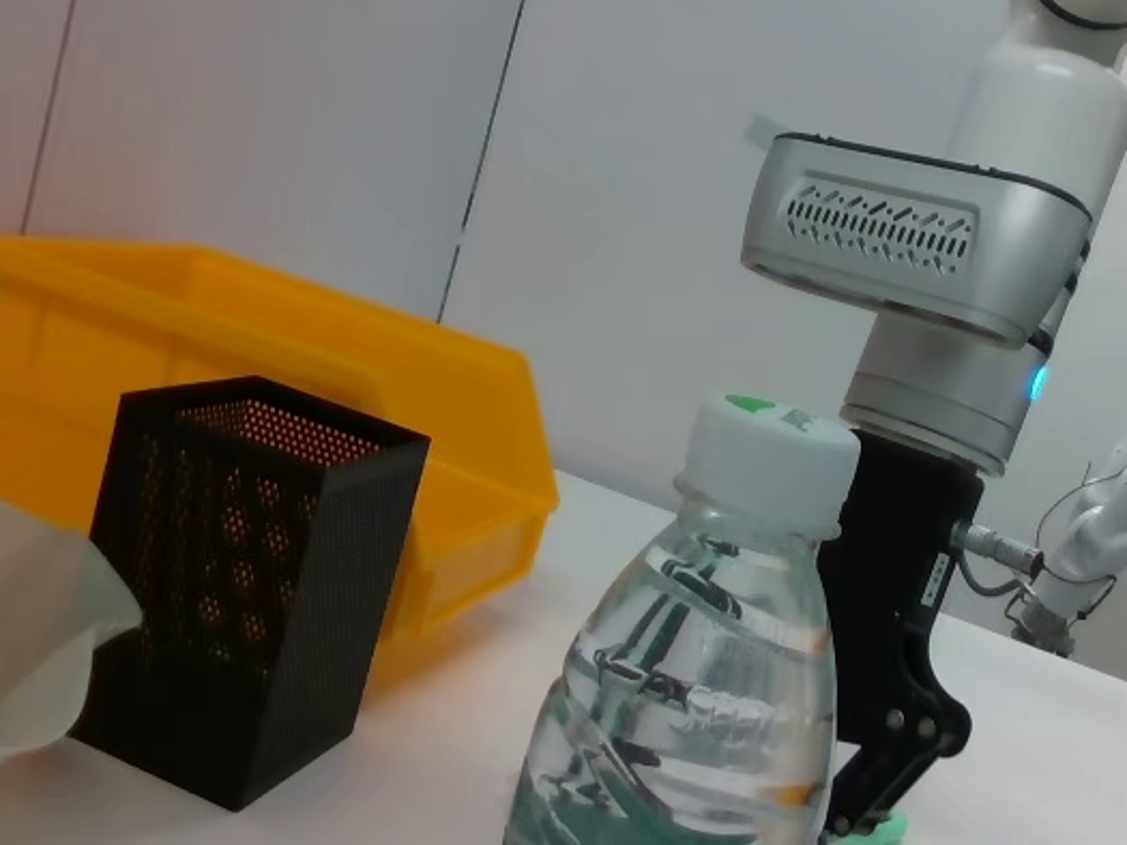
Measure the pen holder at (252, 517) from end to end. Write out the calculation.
Physical span ≈ 13.4 cm
Endpoints: (181, 785), (284, 386)
Apparent span = √((284 - 181)² + (785 - 386)²) = 412 px
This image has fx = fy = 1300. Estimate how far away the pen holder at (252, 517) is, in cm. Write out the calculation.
Distance = focal length · physical span / apparent span = 1300 · 13.4 / 412 = 42.3 cm
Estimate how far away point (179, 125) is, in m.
0.62
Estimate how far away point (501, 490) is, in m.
0.59
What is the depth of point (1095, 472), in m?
2.04
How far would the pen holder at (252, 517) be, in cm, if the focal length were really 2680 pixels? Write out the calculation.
Distance = focal length · physical span / apparent span = 2680 · 13.4 / 412 = 87.2 cm
